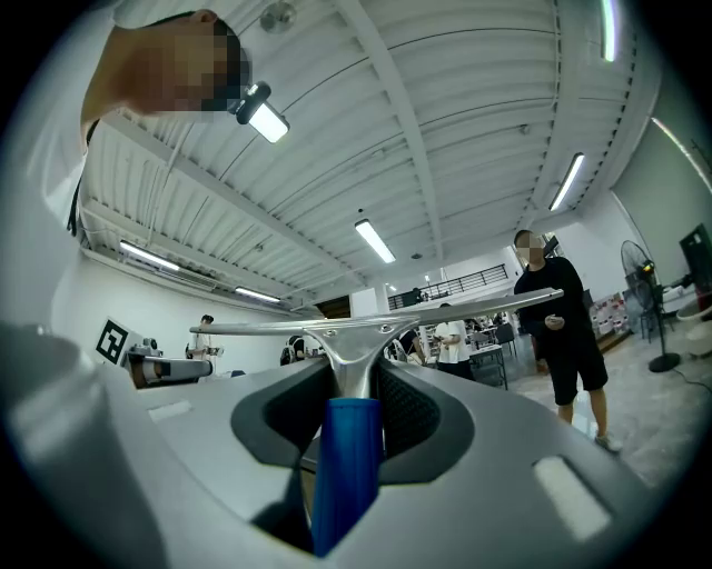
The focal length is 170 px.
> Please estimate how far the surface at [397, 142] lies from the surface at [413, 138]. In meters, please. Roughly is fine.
0.21 m
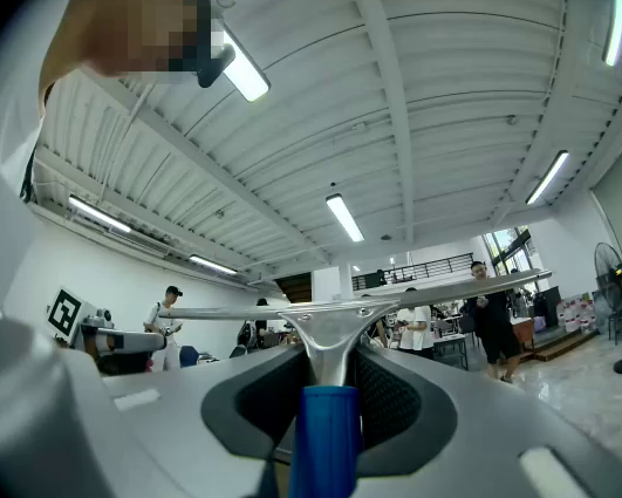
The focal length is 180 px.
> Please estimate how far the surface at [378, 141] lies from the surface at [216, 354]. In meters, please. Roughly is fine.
6.04 m
